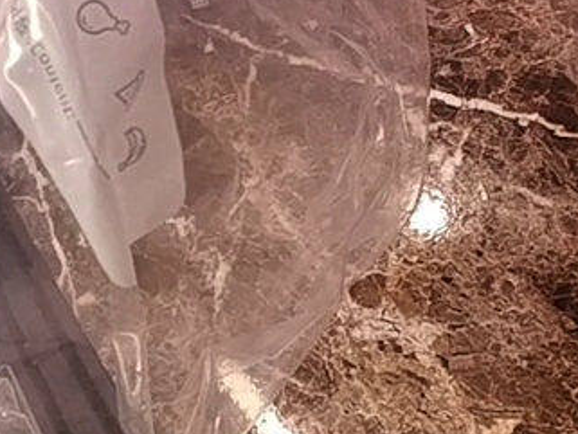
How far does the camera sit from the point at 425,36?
300 millimetres

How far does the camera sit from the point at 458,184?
266 millimetres

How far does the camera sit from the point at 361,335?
261 millimetres

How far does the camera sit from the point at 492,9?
287 millimetres

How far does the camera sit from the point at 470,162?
267 millimetres

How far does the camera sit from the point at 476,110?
273 millimetres

